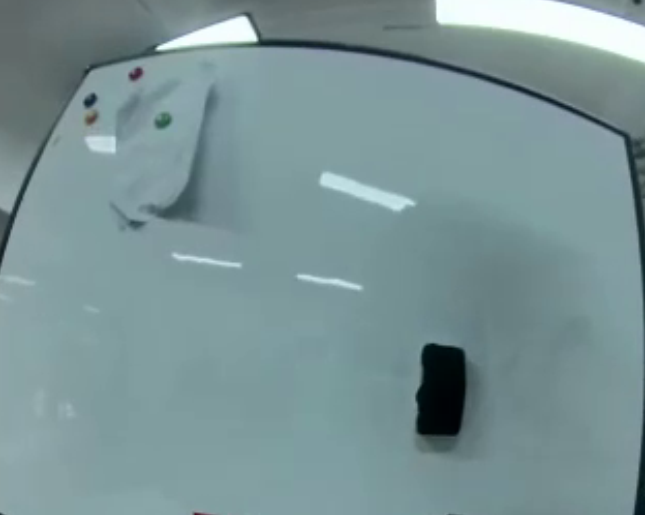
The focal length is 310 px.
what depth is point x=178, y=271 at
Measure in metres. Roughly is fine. Estimated at 0.45 m.
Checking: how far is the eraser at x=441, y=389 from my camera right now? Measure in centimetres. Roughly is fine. 32 cm.
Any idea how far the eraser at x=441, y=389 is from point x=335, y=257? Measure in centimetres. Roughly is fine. Best guess: 22 cm.
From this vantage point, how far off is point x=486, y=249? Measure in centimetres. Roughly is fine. The camera is 42 cm from point x=486, y=249.
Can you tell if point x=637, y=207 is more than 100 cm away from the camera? no
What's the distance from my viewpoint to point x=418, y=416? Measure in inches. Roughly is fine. Looks like 13 in.
